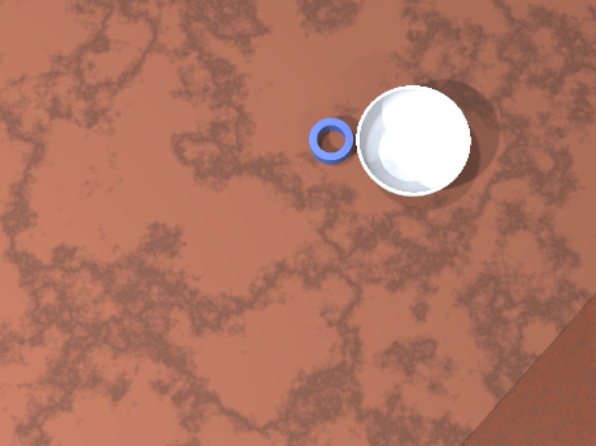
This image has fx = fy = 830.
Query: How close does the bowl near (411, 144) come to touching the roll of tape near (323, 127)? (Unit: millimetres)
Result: 11 millimeters
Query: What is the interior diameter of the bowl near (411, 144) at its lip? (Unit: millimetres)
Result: 116 millimeters
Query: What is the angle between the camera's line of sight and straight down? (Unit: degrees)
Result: 12°
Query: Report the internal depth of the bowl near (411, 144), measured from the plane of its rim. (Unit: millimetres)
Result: 41 millimeters
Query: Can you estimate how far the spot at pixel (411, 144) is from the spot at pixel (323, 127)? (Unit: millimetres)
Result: 100 millimeters
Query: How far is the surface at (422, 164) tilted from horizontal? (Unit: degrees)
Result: 0°
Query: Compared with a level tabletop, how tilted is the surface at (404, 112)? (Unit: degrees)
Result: 45°
